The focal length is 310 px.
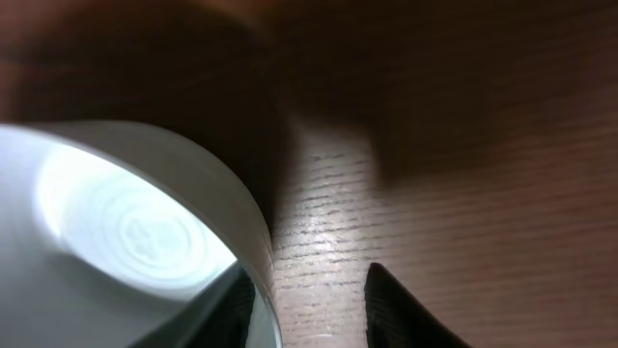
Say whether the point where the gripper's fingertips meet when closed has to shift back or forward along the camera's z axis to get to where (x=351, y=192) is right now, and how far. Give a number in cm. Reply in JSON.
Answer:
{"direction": "forward", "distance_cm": 1.9}

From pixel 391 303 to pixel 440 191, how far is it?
2.19 inches

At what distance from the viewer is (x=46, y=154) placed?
11.3 cm

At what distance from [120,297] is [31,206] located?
0.169ft

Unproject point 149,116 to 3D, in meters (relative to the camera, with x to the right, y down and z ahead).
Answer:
(-0.054, -0.019, 0.108)

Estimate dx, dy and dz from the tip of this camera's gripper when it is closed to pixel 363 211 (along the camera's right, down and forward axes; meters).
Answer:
(0.022, -0.021, 0.022)

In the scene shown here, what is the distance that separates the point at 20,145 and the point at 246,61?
0.288 feet

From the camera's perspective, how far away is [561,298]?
12.6cm

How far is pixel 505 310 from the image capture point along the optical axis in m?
0.131

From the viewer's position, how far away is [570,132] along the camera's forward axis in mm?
100

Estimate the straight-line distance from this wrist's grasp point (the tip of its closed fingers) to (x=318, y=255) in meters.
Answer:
0.032

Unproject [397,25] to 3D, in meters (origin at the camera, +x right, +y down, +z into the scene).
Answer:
(0.027, -0.043, 0.092)

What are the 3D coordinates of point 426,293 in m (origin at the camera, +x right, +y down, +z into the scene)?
(0.050, 0.050, 0.130)

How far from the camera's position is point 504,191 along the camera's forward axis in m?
0.110

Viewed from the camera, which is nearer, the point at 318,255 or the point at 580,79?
the point at 580,79

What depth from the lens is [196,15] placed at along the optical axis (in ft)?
0.310

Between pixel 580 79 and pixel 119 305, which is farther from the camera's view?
pixel 119 305

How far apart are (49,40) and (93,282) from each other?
3.81 inches

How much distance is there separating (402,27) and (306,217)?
7.2 centimetres

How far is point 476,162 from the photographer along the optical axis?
4.18 inches

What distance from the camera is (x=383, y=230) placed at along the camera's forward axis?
0.119 metres

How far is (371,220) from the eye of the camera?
118 millimetres

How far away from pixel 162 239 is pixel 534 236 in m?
0.143

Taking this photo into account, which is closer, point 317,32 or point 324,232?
point 317,32

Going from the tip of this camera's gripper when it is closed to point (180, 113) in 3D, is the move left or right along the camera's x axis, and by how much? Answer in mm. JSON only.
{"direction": "left", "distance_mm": 43}
